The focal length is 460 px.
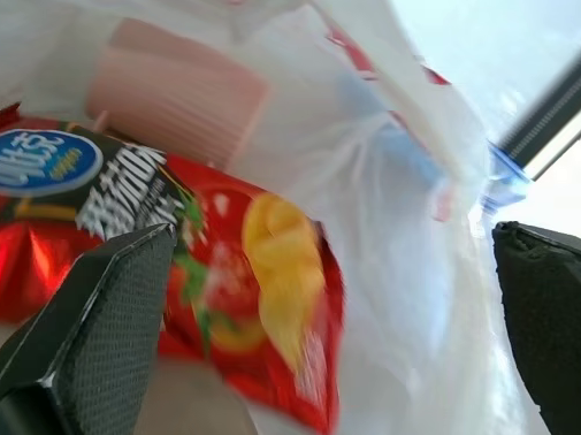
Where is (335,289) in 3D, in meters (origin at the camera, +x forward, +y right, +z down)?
(0.220, 0.022, 0.035)

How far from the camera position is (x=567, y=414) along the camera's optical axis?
0.074 metres

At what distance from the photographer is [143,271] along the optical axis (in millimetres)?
85

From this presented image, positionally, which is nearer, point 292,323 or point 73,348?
point 73,348

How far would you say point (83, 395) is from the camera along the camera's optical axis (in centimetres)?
6.3

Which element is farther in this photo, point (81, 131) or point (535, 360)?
point (81, 131)

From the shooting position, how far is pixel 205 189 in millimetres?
219

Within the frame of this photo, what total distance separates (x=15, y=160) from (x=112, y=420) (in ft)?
0.511

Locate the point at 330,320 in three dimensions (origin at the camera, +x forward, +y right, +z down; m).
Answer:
(0.205, 0.018, 0.046)

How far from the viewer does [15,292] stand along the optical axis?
15.4 centimetres

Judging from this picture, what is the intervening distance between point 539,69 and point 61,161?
873 mm

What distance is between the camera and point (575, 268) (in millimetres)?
74

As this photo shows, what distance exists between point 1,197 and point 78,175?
30 mm

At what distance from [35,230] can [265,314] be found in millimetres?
93

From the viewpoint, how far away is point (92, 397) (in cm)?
6.5

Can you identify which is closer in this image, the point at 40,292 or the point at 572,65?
the point at 40,292

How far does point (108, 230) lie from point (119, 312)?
11.2 cm

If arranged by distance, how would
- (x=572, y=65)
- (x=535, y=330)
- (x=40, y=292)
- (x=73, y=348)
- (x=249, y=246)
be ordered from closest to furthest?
1. (x=73, y=348)
2. (x=535, y=330)
3. (x=40, y=292)
4. (x=249, y=246)
5. (x=572, y=65)

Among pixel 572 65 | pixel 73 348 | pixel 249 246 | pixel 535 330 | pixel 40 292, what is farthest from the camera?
pixel 572 65

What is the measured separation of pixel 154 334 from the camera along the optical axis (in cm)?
9.2

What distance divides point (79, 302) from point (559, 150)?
986 millimetres

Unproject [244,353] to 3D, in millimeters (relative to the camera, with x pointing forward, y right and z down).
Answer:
(177, -18, 53)

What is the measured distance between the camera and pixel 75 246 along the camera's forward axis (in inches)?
6.46
